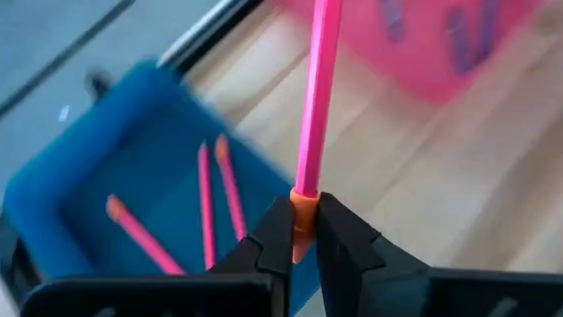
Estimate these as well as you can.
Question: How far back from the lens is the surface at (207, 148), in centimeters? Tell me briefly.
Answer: The range from the camera to the surface at (207, 148) is 33.6 centimeters.

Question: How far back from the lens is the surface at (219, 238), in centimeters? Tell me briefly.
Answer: The range from the camera to the surface at (219, 238) is 30.4 centimeters.

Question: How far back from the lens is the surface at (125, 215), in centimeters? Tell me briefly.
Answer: The range from the camera to the surface at (125, 215) is 32.4 centimeters.

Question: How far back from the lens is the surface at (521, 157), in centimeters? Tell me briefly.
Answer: The range from the camera to the surface at (521, 157) is 28.8 centimeters.

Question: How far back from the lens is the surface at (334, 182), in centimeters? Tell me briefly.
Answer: The range from the camera to the surface at (334, 182) is 30.7 centimeters.

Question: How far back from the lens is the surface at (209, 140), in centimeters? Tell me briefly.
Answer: The range from the camera to the surface at (209, 140) is 33.9 centimeters.

